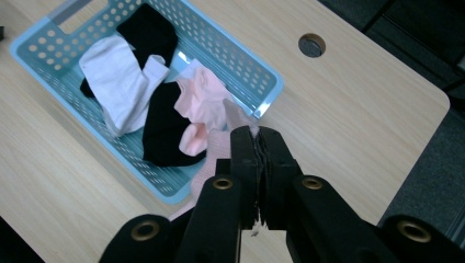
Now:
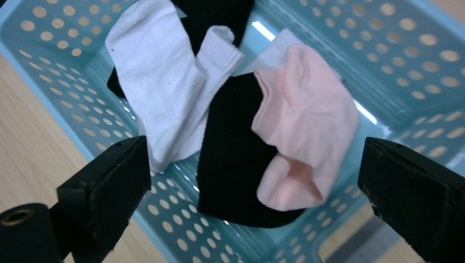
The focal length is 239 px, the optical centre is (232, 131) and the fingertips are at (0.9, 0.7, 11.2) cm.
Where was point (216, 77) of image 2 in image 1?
[154, 81]
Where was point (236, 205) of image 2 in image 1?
[165, 154]
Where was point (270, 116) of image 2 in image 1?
[185, 103]
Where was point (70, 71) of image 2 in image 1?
[54, 78]
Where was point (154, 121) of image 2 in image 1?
[114, 107]
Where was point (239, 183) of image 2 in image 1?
[168, 140]
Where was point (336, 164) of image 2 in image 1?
[219, 125]
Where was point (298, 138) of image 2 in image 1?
[200, 113]
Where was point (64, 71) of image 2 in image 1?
[51, 77]
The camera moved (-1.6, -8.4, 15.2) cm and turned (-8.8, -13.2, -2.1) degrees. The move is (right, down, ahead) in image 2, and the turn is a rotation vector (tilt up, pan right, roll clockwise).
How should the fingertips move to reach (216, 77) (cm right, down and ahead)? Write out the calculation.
Same point in image 1: (154, 81)
Lens distortion: small
Without the rotation = (154, 81) rotated by (8.8, 13.2, 2.1) degrees = (212, 42)
Disparity in y = 42 - 77 = -35 px
Pixels from centre = 42 - 131 = -89 px
Depth = (focal length × move down - pixels from centre × move ahead) / disparity = (239 × (-8.4) - (-89) × 15.2) / (-35) = (-2007.6 - (-1352.8)) / (-35) = -654.8 / (-35) = 18.7 cm
Right of the camera = (x - centre x) × depth / focal length = (216 - 232) × 18.7 / 239 = -1.3 cm
Down from the camera = (y - centre y) × depth / focal length = (77 - 131) × 18.7 / 239 = -4.2 cm
From the fingertips = (right, down, depth) - fingertips = (-1.3, -4.2, 18.7) - (0.9, 0.7, 11.2) = (-2.2, -4.9, 7.5) cm
Between the fingers? no
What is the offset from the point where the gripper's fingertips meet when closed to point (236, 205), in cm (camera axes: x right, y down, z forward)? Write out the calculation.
Same point in image 1: (165, 154)
Lens distortion: small
Without the rotation = (165, 154) rotated by (8.8, 13.2, 2.1) degrees = (222, 116)
Disparity in y = 116 - 205 = -89 px
Pixels from centre = 116 - 131 = -15 px
Depth = (focal length × move down - pixels from centre × move ahead) / disparity = (239 × (-8.4) - (-15) × 15.2) / (-89) = (-2007.6 - (-228)) / (-89) = -1779.6 / (-89) = 20.0 cm
Right of the camera = (x - centre x) × depth / focal length = (236 - 232) × 20.0 / 239 = 0.3 cm
Down from the camera = (y - centre y) × depth / focal length = (205 - 131) × 20.0 / 239 = 6.2 cm
From the fingertips = (right, down, depth) - fingertips = (0.3, 6.2, 20.0) - (0.9, 0.7, 11.2) = (-0.6, 5.5, 8.8) cm
Between the fingers? no
